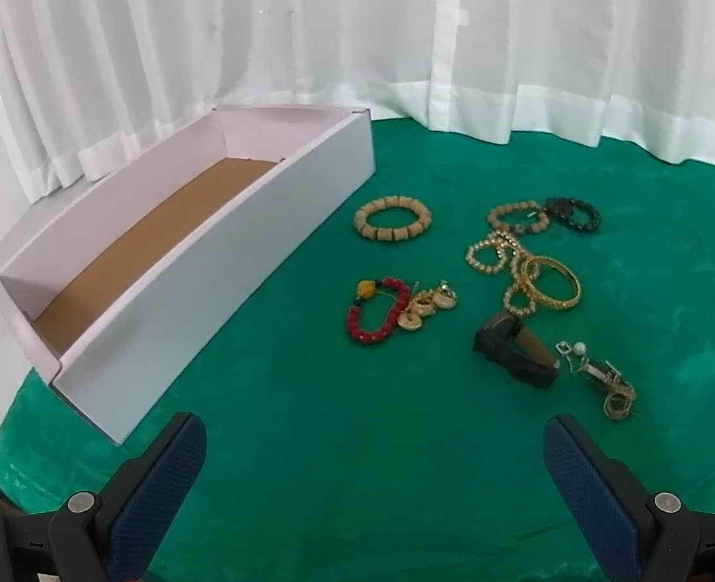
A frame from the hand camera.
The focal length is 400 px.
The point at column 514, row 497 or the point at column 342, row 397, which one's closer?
the point at column 514, row 497
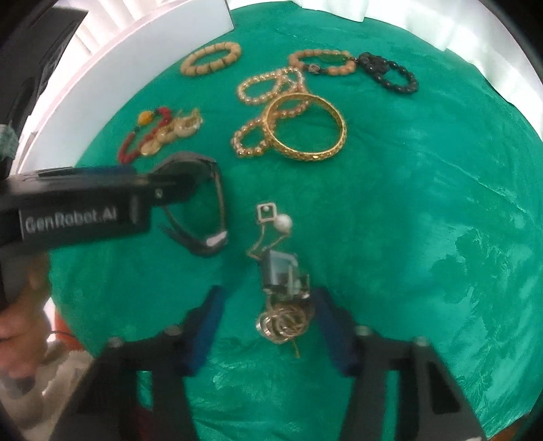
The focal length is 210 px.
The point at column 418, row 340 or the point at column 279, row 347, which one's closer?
the point at column 418, row 340
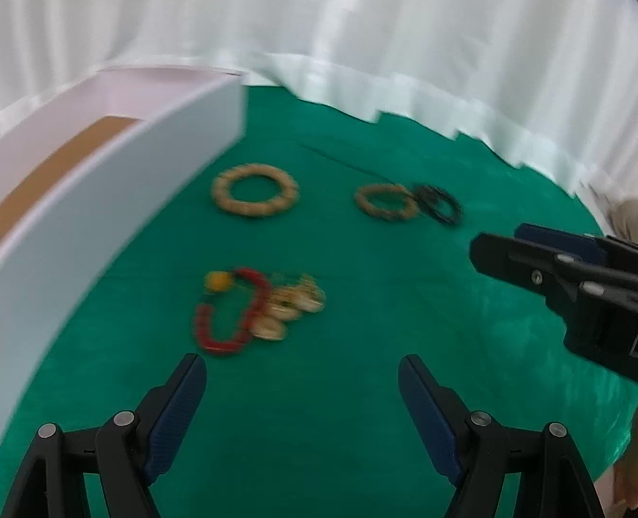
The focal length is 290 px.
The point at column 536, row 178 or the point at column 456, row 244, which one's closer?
the point at column 456, row 244
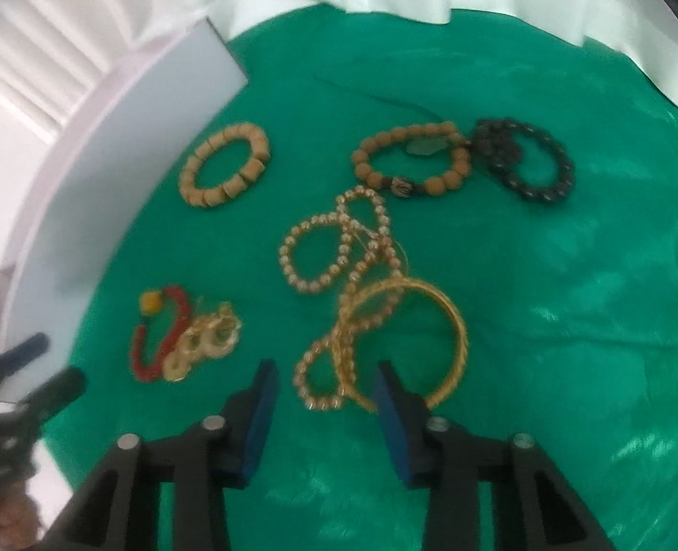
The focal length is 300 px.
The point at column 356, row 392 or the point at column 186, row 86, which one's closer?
the point at column 356, row 392
